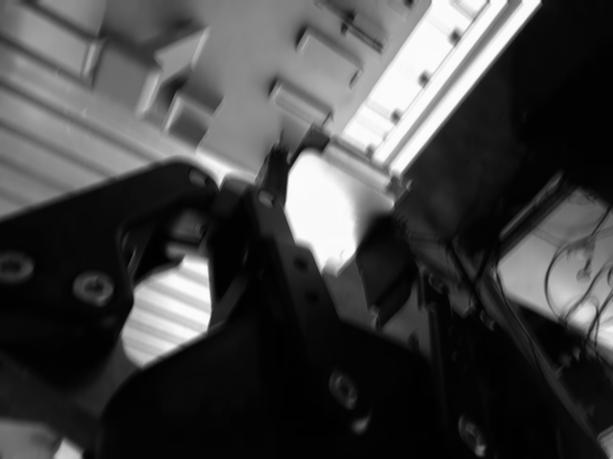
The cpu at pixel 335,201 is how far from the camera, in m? About 0.143 metres from the camera.
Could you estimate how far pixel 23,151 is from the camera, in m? Somewhere near 0.370 metres.
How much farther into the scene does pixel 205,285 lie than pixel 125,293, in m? Pixel 205,285 is farther by 0.402 metres.
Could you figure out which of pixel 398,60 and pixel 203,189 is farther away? Pixel 398,60 is further.
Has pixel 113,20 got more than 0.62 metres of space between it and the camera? no
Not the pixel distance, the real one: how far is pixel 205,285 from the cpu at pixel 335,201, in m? Estimated: 0.359 metres.
